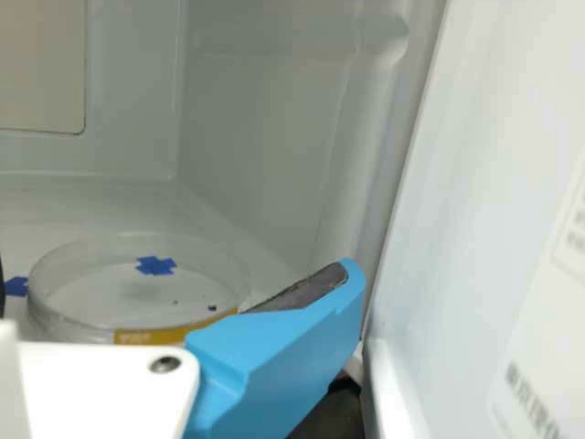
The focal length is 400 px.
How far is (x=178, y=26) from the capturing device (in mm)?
378

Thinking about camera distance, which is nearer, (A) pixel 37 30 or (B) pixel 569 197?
(B) pixel 569 197

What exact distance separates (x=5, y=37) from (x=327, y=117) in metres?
0.282

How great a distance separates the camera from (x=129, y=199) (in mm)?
348

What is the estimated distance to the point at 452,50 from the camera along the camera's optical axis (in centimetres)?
14.4

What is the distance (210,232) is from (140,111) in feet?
0.539

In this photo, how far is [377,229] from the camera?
201 millimetres

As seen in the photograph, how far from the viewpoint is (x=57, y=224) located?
278mm

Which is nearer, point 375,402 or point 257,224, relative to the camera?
point 375,402

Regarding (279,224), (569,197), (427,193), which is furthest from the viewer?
(279,224)

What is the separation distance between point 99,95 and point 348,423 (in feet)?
1.104

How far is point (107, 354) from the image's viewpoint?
0.068 m

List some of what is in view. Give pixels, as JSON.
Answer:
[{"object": "dish", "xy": [92, 293]}]

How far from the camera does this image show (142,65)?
14.70 inches

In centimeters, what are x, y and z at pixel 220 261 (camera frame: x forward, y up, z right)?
(23.8, -2.5, -4.5)

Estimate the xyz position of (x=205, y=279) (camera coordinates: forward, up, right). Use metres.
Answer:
(0.227, -0.034, -0.052)

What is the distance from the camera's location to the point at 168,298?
20.4 cm

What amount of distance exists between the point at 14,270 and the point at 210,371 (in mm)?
196
